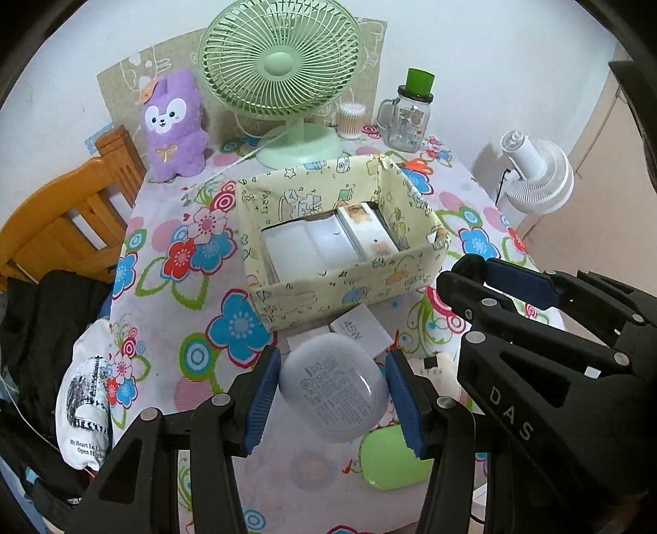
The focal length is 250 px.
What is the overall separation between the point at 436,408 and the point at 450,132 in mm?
794

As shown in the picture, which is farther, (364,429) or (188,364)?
(188,364)

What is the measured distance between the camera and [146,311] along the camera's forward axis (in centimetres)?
27.6

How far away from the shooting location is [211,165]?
42.5 centimetres

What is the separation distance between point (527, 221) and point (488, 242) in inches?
44.08

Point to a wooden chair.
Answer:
[62, 218]

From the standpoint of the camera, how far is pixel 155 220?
1.150 ft

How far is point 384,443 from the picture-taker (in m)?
0.22

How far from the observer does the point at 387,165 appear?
0.29 meters

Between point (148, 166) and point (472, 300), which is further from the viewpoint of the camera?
point (148, 166)

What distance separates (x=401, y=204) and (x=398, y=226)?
1.15 inches

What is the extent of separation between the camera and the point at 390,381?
0.10 metres

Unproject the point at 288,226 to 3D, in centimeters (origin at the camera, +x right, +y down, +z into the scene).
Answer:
(-5.3, -7.4, 30.0)

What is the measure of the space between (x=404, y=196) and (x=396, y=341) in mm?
171

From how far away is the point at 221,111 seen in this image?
399mm

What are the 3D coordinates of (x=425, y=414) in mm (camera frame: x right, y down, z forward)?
(29, 39, 67)

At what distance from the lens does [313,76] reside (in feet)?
0.77

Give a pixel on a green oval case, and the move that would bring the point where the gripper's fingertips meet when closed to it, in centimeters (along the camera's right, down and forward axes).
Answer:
(392,458), offset (6.4, 14.3, 8.1)

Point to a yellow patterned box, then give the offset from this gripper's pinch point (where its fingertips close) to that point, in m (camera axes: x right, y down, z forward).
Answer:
[341,288], offset (0.009, -0.033, 0.093)

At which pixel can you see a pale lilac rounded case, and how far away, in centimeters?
(335, 386), 10.0 centimeters

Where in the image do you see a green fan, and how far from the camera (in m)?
[283, 74], 0.224 m

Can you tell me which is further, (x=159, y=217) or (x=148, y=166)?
(x=148, y=166)
